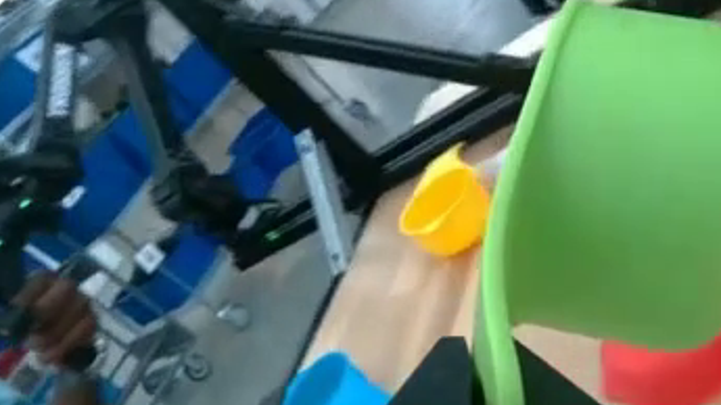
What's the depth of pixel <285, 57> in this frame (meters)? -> 0.693 m
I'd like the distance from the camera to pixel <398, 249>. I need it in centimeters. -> 60.8 cm
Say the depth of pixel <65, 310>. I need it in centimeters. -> 65.8 cm
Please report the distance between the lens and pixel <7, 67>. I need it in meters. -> 2.958 m
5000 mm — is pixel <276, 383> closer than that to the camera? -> Yes
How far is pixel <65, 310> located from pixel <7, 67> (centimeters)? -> 267.3 cm
